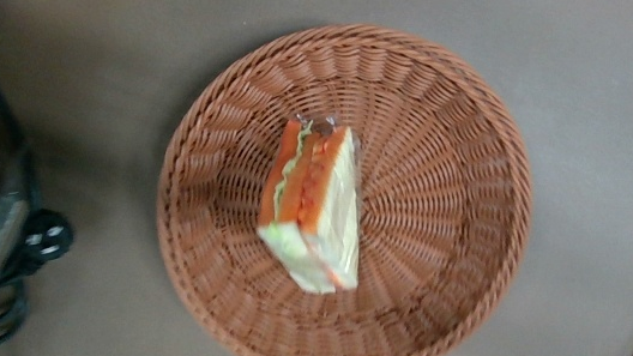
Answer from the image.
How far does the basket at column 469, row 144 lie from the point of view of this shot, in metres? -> 0.387 m, roughly.
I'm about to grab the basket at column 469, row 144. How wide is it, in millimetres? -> Maybe 288 mm.
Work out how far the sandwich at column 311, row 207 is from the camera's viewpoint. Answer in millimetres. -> Roughly 286 mm.
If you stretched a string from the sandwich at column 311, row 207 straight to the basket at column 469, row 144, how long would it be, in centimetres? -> It comes to 16.8 cm.
